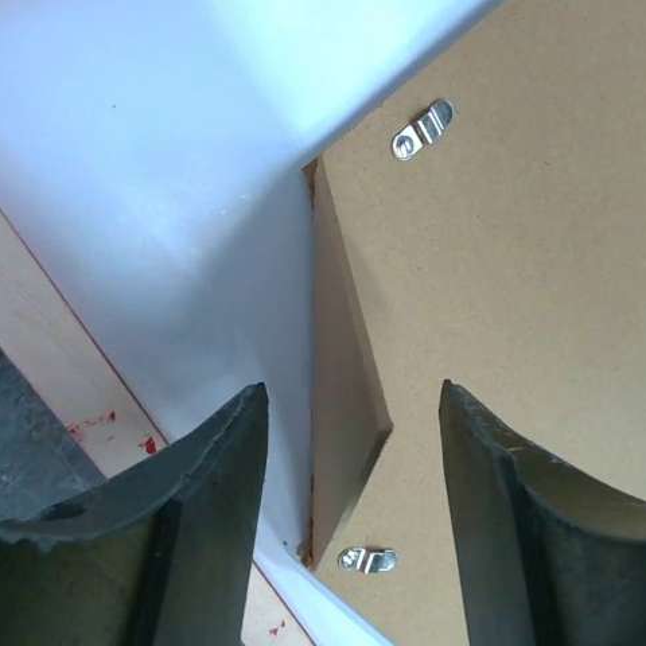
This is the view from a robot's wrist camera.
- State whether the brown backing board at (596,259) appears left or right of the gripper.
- right
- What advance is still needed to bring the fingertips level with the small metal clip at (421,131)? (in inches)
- 3.1 inches
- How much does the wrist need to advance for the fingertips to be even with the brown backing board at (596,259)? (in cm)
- 8.7 centimeters
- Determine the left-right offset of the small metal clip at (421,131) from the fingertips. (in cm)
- 2.1 centimeters right
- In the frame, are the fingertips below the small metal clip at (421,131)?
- yes
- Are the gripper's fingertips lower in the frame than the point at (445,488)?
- no
